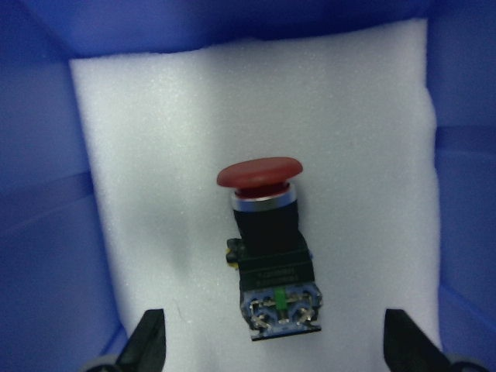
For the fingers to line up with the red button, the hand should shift 0.8 centimeters to the left.
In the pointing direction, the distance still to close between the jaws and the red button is 0.7 centimeters.
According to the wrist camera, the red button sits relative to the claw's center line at 6.1 centimeters up.
